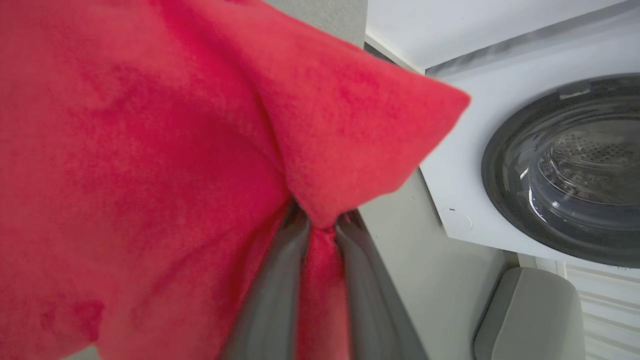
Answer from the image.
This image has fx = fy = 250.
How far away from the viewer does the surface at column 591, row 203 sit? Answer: 0.51 metres
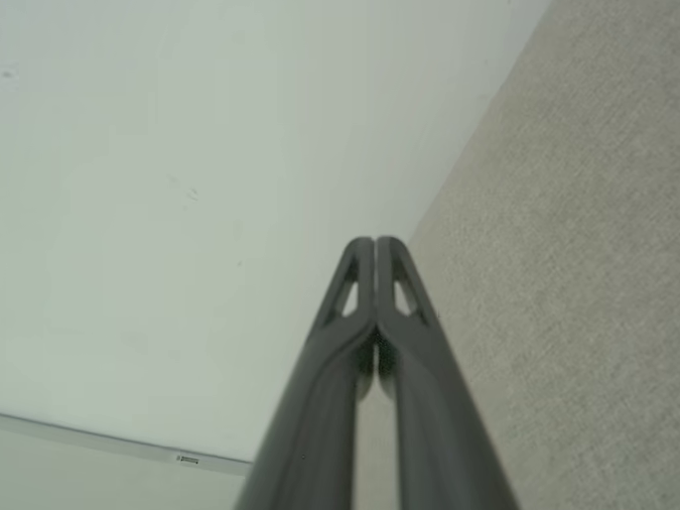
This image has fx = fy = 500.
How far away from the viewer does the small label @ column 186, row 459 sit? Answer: 1.15 metres
